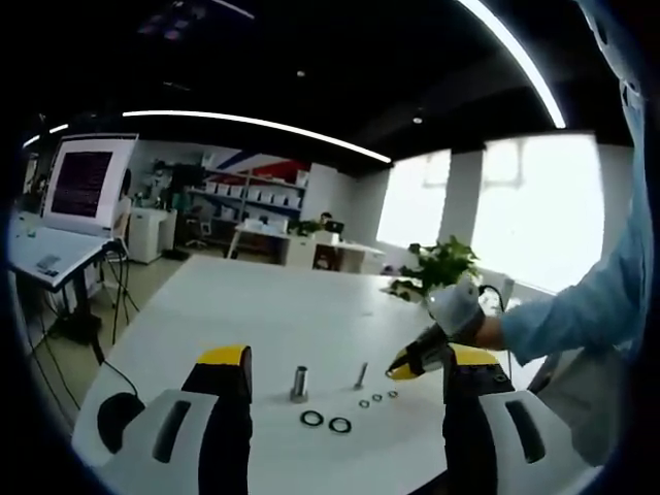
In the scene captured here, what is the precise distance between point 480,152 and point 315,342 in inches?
133.14

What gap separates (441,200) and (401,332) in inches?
127.90

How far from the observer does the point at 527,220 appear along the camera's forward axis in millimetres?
1865

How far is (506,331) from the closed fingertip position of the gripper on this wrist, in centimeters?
26.6

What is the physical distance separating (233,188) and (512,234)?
19.004 ft

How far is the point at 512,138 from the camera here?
2024 millimetres

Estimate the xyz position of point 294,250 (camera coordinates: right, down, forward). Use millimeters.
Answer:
(-741, -20, 3172)

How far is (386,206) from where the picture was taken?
4.77m

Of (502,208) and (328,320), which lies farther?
(502,208)

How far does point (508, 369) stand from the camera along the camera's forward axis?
1.423 feet

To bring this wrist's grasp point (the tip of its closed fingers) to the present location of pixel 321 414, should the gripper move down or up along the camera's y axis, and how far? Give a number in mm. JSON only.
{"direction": "down", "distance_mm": 207}

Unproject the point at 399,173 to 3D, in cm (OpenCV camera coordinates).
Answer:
(121.2, -171.0, 449.2)

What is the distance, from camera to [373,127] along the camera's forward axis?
143.88 inches

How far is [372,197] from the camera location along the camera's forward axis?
207.97 inches

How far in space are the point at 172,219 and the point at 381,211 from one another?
4.35 metres

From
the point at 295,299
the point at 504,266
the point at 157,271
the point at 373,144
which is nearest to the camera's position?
the point at 295,299

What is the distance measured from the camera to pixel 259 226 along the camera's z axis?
3.20 metres

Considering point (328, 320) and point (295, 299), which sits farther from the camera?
point (295, 299)

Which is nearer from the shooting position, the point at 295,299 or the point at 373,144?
the point at 295,299

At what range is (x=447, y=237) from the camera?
3051 millimetres

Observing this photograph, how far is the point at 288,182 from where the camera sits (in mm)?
5556

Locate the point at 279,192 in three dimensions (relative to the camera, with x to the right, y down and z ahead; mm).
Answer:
(-1703, -1558, 5435)

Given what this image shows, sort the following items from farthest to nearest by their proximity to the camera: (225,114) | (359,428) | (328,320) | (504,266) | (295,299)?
(225,114) > (504,266) > (295,299) > (328,320) > (359,428)

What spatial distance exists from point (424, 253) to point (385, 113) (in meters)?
3.09

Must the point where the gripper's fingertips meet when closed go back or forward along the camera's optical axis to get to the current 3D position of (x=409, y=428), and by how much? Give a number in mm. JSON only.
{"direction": "forward", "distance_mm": 132}

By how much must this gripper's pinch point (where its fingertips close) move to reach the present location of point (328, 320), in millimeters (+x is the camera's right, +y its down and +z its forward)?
(-47, 162, 527)

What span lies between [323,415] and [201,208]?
5.74 meters
